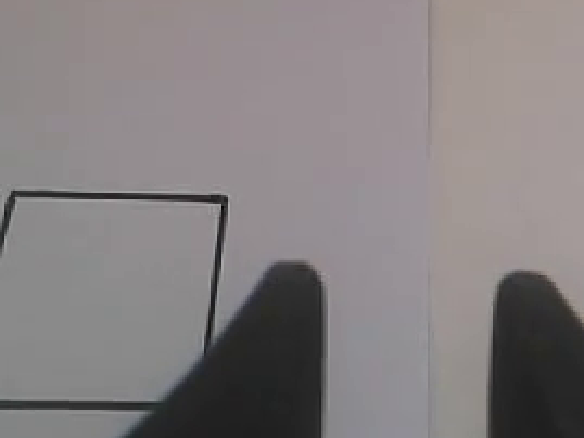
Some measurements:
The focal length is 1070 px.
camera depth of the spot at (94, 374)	0.411 metres
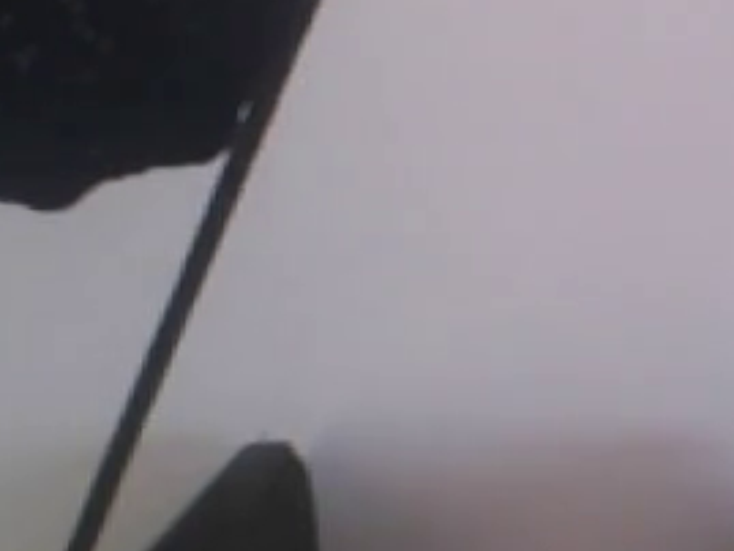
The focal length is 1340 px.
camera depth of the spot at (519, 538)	0.134 metres
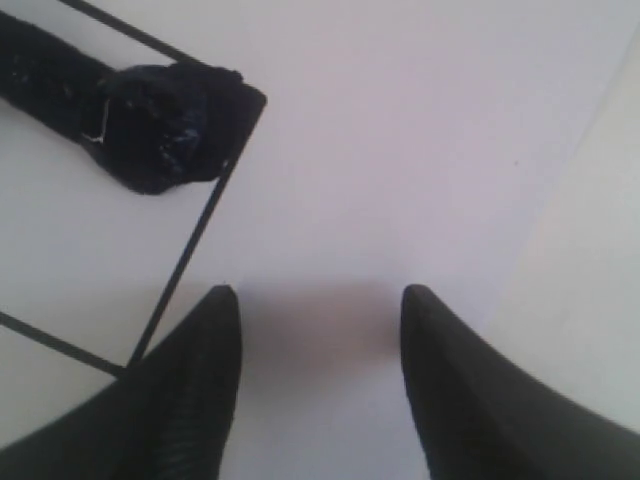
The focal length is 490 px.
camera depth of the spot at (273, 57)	0.136 metres
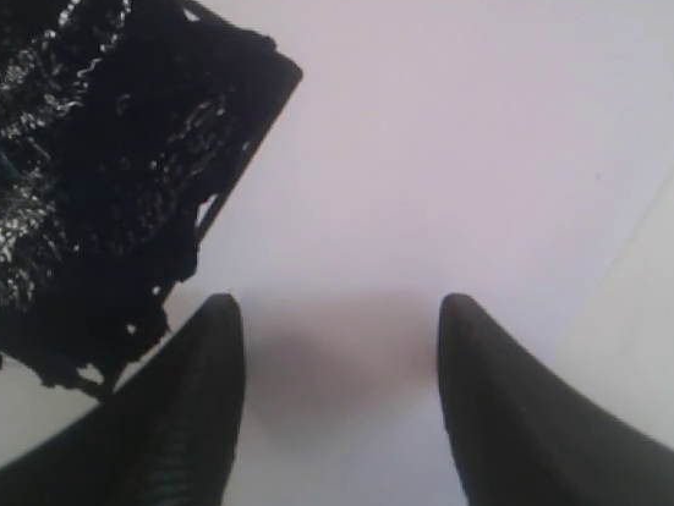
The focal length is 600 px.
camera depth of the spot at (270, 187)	0.136 metres
